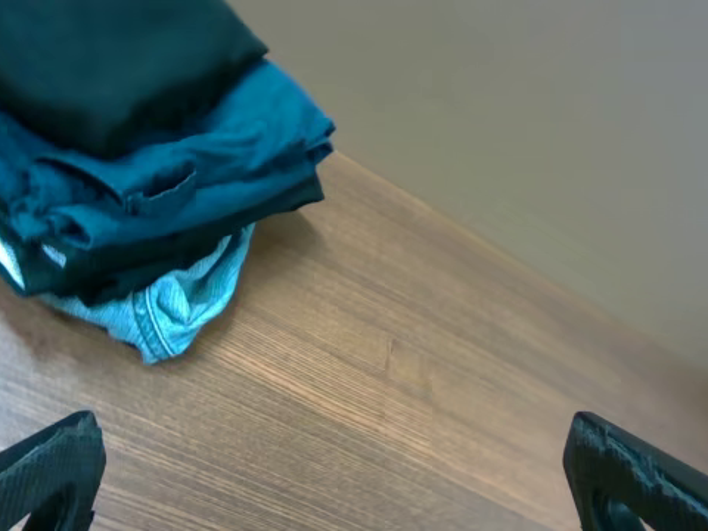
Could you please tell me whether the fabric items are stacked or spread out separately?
They are stacked in a pile.
Measure how much further back pixel (443, 193) is relative to the pale light-blue garment @ (176, 303). I need it in centimeters.
36.7 centimetres
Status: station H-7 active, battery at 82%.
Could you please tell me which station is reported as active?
Station H-7.
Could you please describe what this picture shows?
A stack of dark and blue fabric items sits on a brown wood-grain surface beside a plain wall, with two dark gripper fingers visible at the bottom corners.
